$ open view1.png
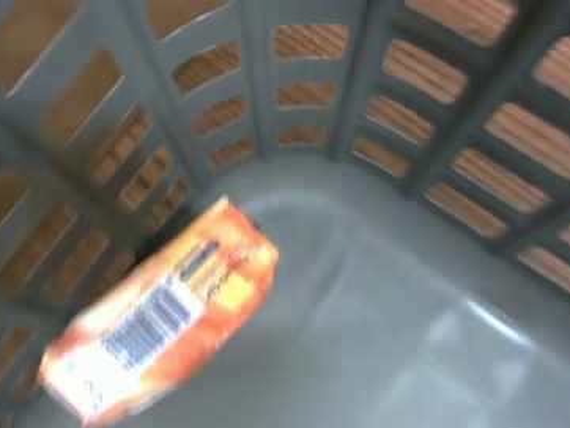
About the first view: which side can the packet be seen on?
Left.
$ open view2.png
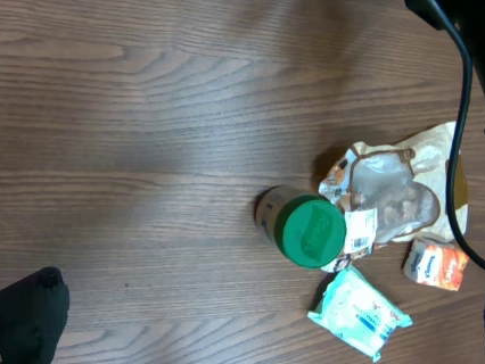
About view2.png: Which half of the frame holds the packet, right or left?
Right.
